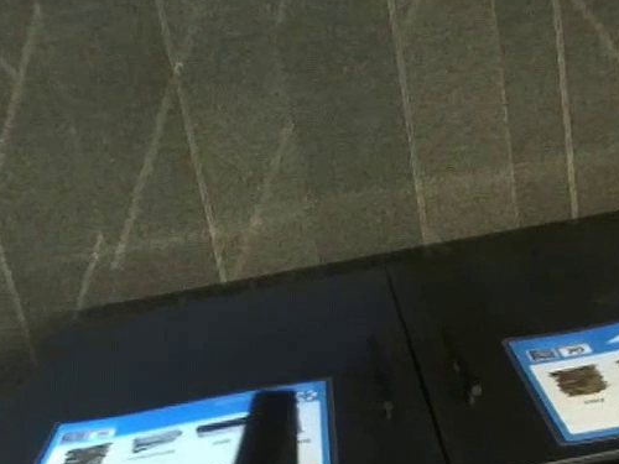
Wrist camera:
[request] Along the viewing direction, how far away is the point at (25, 202)?
[reply] 1.30 metres.
[request] Along the viewing direction, how far away is the blue-and-white sign seen at (144, 459)?
[reply] 0.83 metres.
[request] Along the viewing direction, how far away is the point at (68, 340)?
[reply] 1.23 metres.
